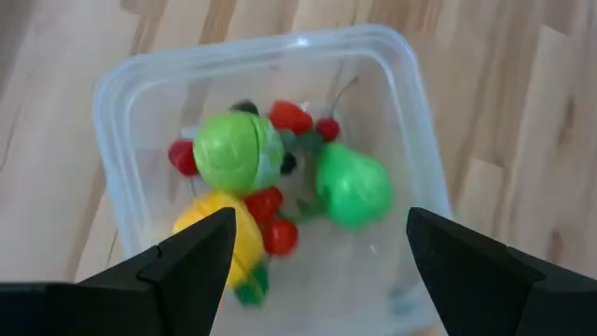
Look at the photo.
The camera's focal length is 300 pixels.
In the left-right direction, the tiny dark berry at column 289, row 163 is displaced from the claw by 18 millimeters to the left.
The round red toy fruit at column 281, row 232 lies ahead of the gripper tips, along the gripper axis, by 69 millimeters.
Along the gripper's pointing direction, the tiny dark berry at column 289, row 163 lies ahead of the fingertips by 97 millimeters.
The end effector points straight at the round red toy fruit at column 281, row 232 after shifting 23 millimeters to the left and 46 millimeters down.
The red strawberry at column 289, row 118 sits 103 millimeters from the gripper's fingertips.
